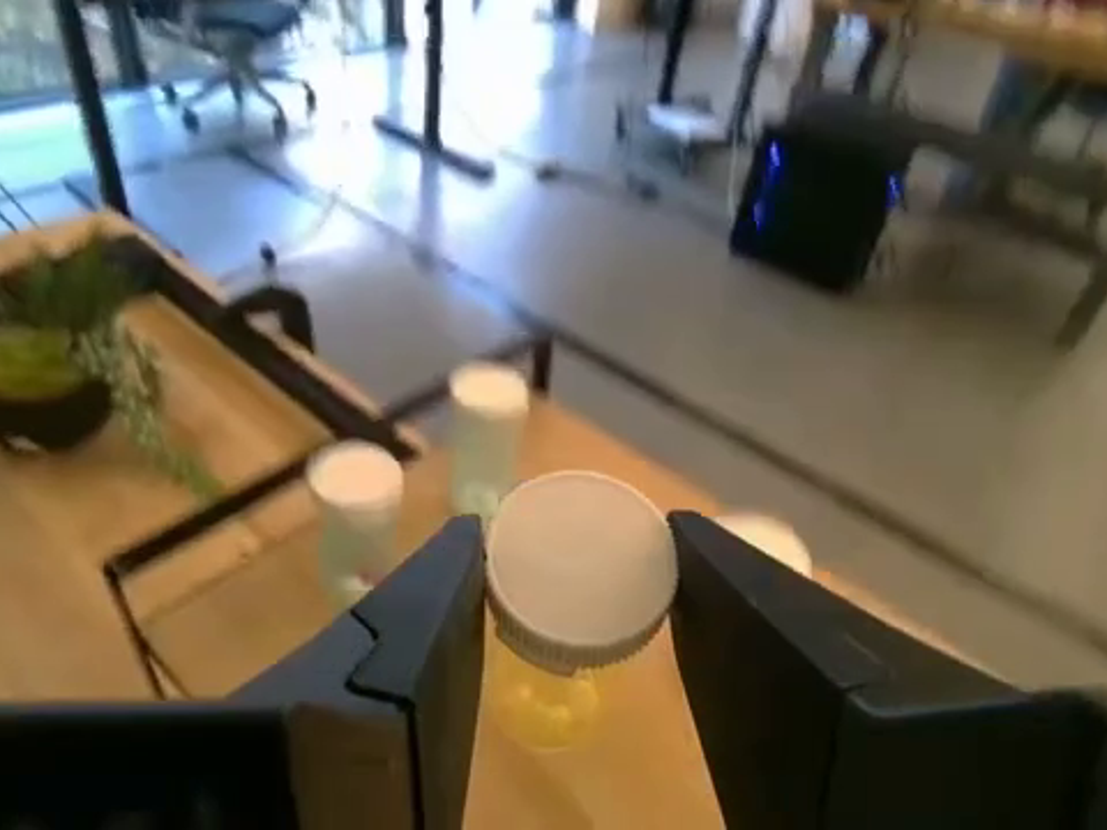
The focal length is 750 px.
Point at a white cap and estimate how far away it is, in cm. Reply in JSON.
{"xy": [582, 561], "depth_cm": 9.5}
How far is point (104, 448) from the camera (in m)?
0.51
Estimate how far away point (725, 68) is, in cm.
433.5
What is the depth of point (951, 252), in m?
3.02
